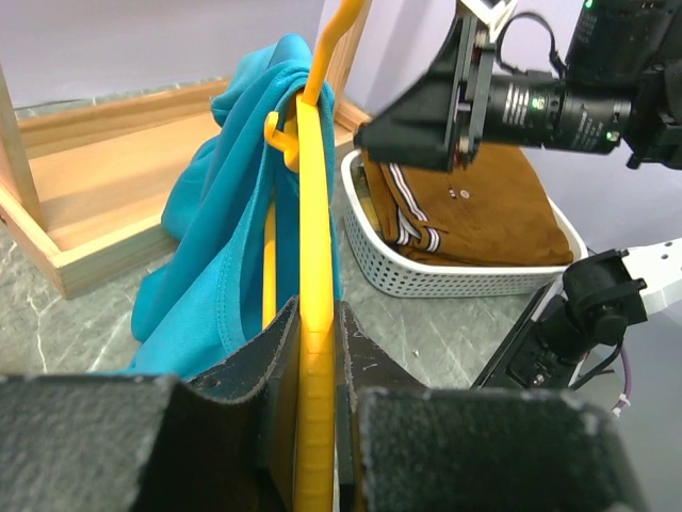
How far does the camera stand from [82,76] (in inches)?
25.80

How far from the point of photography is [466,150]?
32.5cm

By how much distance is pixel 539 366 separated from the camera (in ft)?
1.73

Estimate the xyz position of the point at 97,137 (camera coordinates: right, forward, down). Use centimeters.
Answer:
(-34.0, 58.0, -17.1)

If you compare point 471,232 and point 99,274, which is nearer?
point 99,274

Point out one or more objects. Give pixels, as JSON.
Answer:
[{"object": "yellow hanger", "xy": [311, 213]}]

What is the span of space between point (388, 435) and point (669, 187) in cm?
80.4

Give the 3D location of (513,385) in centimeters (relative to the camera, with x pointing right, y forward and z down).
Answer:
(21.0, 50.3, 15.4)

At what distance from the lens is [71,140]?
55.5 cm

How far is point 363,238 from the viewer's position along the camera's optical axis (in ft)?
1.72

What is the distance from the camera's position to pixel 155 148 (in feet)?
2.00

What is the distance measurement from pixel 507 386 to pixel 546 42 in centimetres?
53.9

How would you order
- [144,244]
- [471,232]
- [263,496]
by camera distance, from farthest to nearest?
1. [471,232]
2. [144,244]
3. [263,496]

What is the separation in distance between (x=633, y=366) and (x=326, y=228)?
637 mm

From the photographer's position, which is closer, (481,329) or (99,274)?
(99,274)

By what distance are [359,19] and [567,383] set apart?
2.018ft

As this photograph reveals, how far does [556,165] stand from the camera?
2.406 feet

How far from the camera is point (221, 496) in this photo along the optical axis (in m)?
0.04
